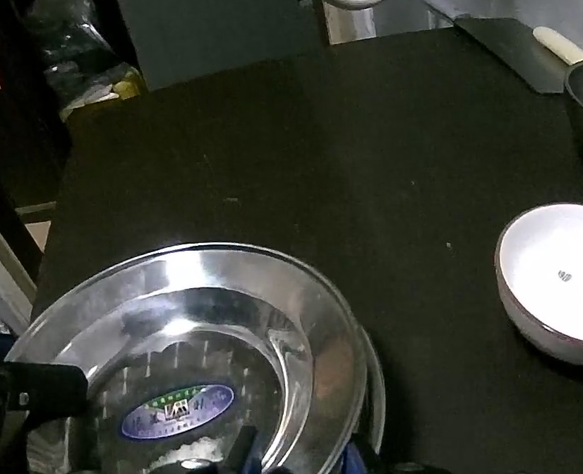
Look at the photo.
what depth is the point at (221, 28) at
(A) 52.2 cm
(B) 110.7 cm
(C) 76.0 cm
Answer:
B
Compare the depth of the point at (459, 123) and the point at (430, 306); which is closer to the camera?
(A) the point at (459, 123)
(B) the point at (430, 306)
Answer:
B
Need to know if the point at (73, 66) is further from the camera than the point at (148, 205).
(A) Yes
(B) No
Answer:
A
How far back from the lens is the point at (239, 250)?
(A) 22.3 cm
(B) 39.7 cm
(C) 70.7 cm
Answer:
A
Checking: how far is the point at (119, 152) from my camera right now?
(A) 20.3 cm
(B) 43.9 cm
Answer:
B
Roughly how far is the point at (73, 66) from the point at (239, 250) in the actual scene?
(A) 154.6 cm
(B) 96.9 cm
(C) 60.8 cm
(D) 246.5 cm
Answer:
A
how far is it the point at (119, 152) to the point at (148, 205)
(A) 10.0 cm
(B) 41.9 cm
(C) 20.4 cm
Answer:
A
